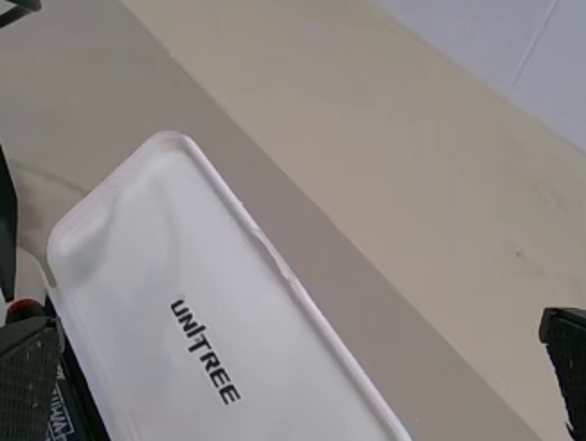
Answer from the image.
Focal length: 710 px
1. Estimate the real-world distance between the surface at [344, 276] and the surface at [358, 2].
56 cm
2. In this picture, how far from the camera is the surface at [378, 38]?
82 cm
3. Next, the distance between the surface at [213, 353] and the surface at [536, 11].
64 cm
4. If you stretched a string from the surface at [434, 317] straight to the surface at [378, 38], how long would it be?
47 cm
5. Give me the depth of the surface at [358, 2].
90 cm
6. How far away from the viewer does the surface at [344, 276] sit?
43 cm
